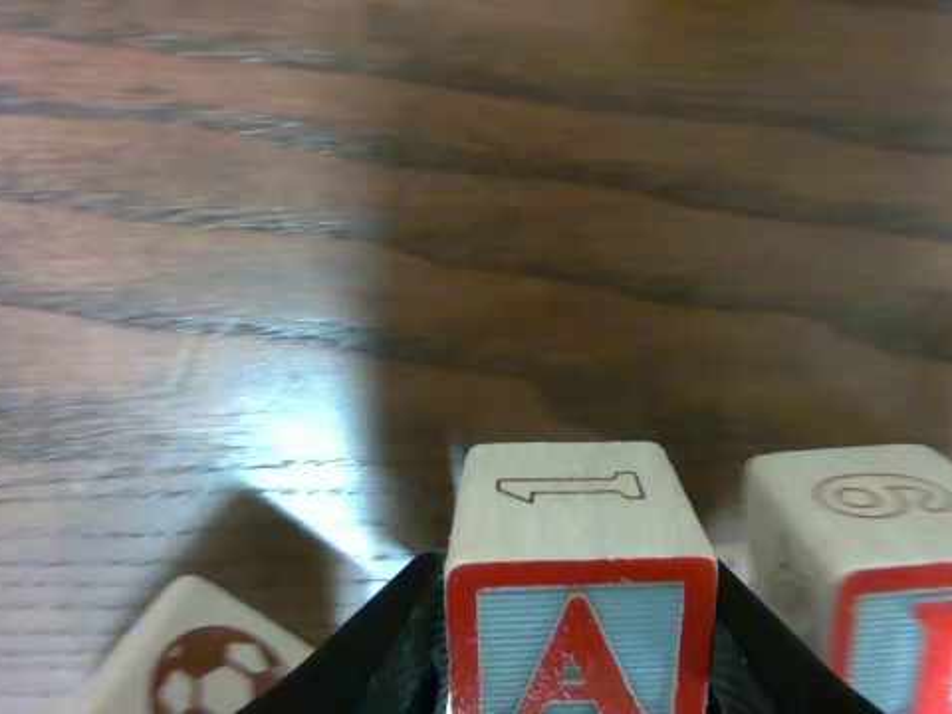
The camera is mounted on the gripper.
[request] lateral offset of the block at (582, 562) from the gripper fingers, in mm?
[reply] Right 3 mm.
